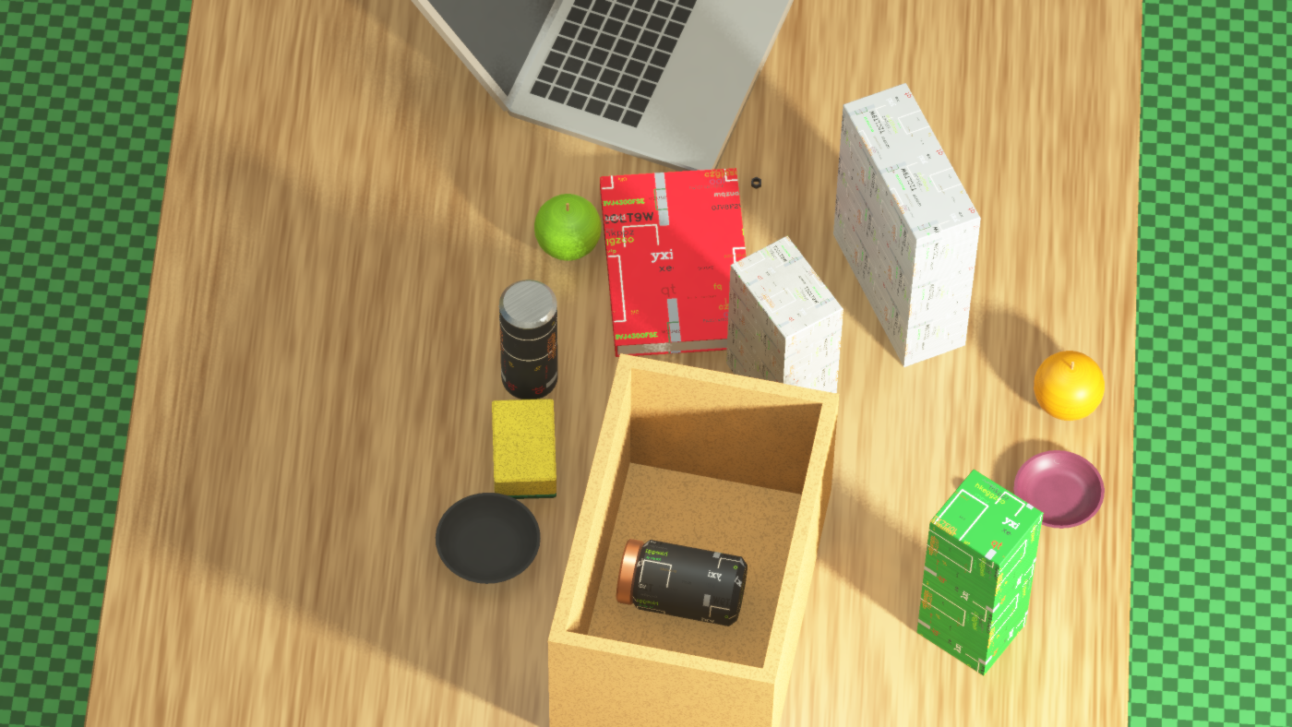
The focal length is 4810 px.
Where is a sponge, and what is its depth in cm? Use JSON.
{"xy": [524, 448], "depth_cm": 442.8}
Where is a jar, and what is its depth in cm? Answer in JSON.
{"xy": [682, 581], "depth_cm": 432.3}
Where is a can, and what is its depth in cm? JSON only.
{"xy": [529, 339], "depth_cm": 440.1}
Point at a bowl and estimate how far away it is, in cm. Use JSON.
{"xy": [1060, 488], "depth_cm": 444.6}
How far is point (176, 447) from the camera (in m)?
4.466
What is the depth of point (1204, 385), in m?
5.471
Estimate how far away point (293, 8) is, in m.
4.732
